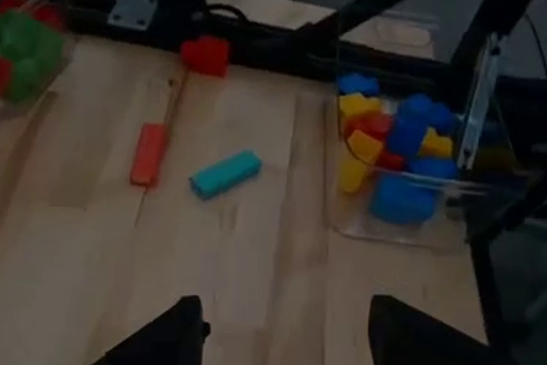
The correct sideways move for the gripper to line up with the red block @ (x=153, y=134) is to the left.
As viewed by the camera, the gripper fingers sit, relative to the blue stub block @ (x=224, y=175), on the right.
